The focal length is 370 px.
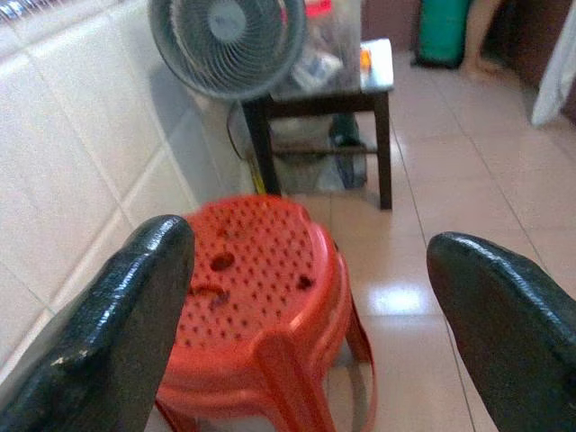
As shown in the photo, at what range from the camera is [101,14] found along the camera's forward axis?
54.1 cm

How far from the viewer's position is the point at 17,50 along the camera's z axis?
400 mm

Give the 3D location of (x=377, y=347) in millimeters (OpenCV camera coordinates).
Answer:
(193, 302, 822)

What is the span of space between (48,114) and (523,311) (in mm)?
516

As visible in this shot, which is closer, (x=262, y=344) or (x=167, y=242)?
(x=167, y=242)

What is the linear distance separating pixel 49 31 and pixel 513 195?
1.188 m

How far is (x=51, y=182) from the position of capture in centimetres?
43.3

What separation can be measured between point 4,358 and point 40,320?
0.049m

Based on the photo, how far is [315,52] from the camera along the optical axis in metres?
0.828

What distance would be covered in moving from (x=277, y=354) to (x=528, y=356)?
34.3 centimetres

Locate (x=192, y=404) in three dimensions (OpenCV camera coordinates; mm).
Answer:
(-110, 210, 401)

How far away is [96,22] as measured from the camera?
529 mm

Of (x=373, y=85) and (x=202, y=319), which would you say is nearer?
(x=202, y=319)

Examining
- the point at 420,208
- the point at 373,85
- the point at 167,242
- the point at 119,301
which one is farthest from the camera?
the point at 420,208

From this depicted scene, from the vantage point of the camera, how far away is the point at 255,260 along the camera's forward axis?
0.464 metres

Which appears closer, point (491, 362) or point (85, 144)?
point (491, 362)

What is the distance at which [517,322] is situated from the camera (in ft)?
0.220

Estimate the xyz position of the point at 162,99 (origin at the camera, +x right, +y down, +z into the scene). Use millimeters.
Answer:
(-246, -217, 691)

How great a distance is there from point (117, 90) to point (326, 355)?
494mm

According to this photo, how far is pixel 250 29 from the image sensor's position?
0.553 meters

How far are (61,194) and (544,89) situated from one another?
150.9cm

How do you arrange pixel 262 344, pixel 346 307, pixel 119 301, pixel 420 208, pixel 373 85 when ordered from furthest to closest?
1. pixel 420 208
2. pixel 373 85
3. pixel 346 307
4. pixel 262 344
5. pixel 119 301

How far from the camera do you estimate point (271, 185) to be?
82.5 cm
